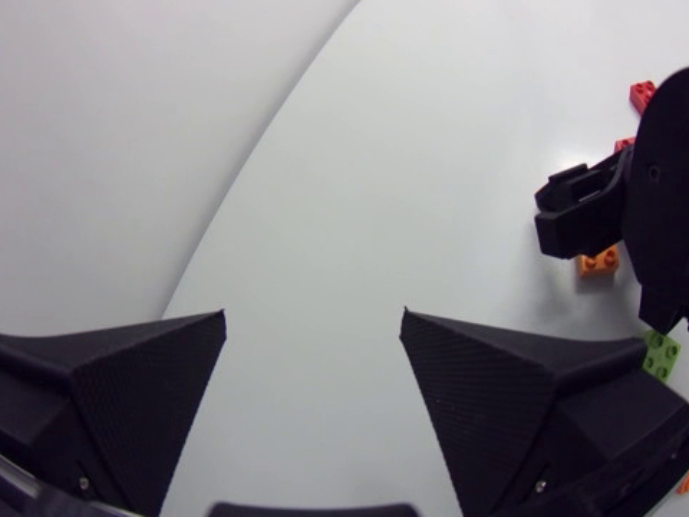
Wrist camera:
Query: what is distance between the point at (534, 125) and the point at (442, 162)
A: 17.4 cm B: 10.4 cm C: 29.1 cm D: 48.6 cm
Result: B: 10.4 cm
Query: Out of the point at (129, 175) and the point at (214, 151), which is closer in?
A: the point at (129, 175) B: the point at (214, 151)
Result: A: the point at (129, 175)
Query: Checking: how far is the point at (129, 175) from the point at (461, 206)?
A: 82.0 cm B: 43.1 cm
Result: B: 43.1 cm
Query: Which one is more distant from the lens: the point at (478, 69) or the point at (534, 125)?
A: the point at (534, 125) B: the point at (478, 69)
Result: B: the point at (478, 69)
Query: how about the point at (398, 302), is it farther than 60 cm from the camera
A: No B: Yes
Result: A: No
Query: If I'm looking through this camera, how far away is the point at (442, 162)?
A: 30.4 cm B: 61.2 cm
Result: A: 30.4 cm
